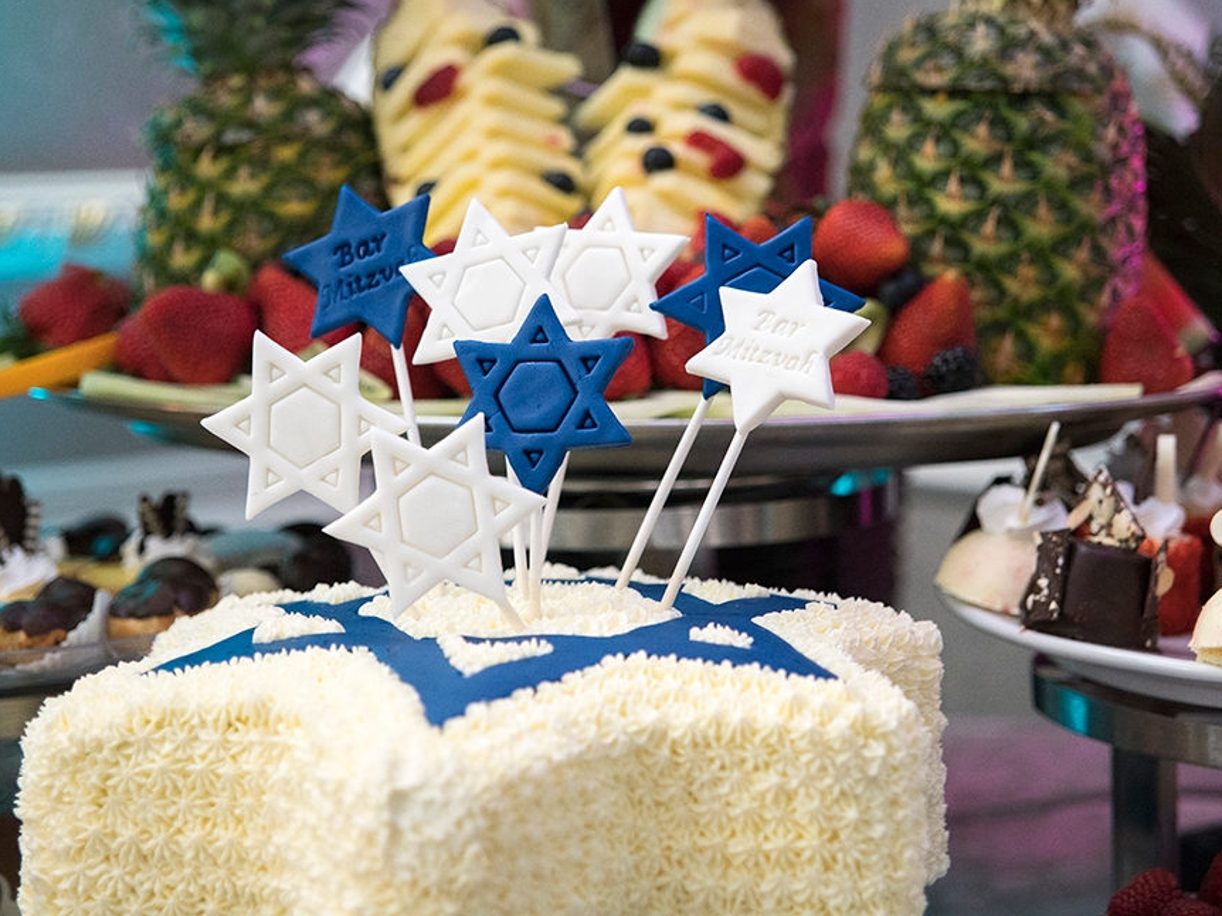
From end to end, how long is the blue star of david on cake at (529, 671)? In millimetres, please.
about 192 mm
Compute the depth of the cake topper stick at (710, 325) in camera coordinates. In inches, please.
about 28.1 in
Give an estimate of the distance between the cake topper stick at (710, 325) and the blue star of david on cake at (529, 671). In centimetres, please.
about 14.0 cm
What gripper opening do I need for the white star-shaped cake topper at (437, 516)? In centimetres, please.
about 5.8 cm
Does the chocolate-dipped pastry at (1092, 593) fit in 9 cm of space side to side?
yes
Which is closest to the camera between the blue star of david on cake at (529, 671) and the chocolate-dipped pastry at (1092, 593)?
the blue star of david on cake
